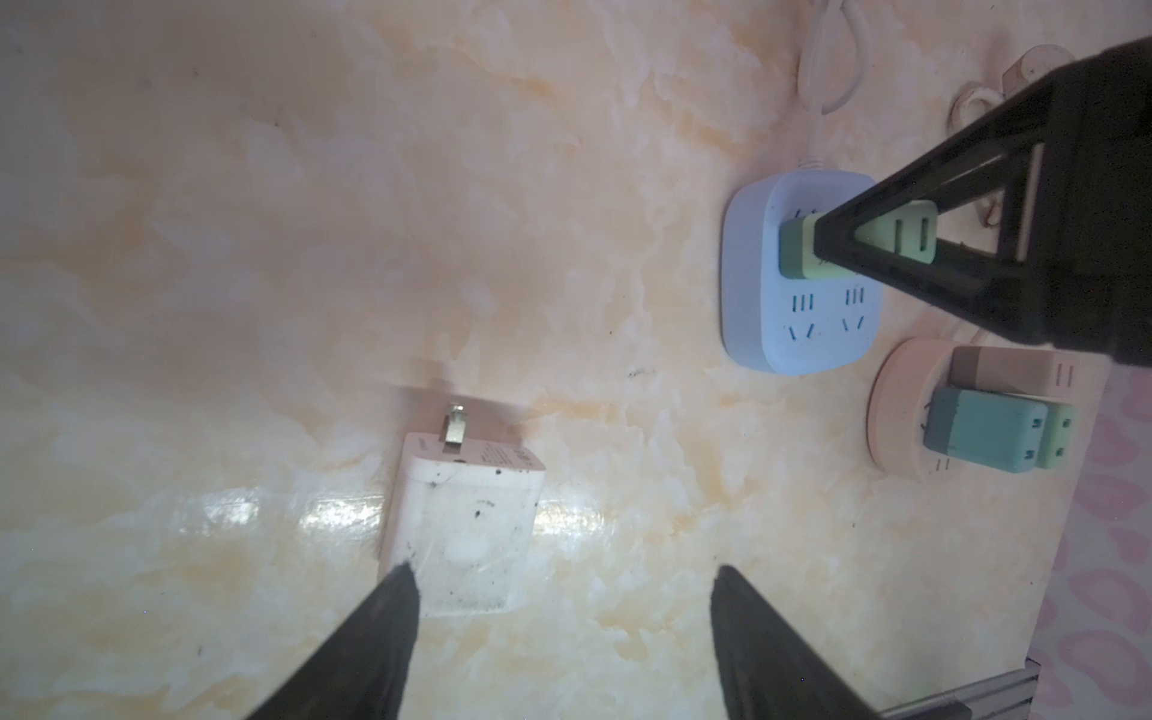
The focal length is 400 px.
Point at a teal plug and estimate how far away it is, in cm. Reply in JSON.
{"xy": [986, 428], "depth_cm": 24.8}
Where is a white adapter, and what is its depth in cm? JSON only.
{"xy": [465, 496], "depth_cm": 14.8}
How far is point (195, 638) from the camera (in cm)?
14.6
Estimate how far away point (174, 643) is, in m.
0.144
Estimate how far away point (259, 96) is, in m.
0.134
